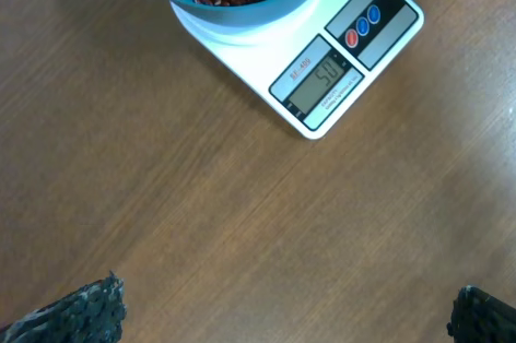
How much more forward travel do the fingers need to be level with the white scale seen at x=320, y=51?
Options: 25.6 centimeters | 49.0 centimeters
25.6 centimeters
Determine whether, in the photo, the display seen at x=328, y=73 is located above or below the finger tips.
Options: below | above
above
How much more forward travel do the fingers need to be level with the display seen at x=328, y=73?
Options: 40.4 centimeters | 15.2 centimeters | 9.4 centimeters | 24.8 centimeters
24.8 centimeters
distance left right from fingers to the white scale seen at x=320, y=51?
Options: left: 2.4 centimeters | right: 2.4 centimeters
right: 2.4 centimeters
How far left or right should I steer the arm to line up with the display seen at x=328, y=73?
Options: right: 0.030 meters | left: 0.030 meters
right: 0.030 meters
